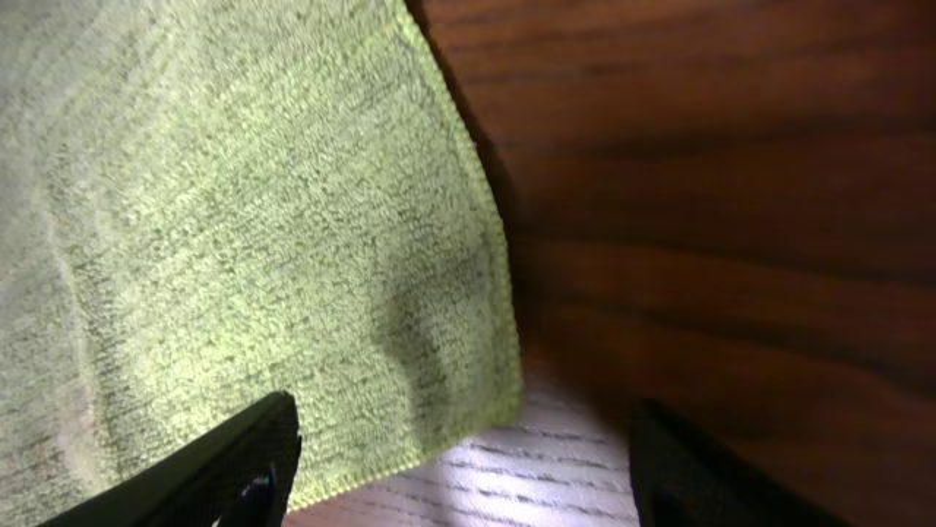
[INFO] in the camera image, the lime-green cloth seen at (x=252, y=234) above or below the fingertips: above
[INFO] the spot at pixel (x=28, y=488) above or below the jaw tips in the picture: below
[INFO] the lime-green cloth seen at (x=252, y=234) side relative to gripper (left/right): left
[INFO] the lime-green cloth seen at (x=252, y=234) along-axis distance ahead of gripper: 5.3cm
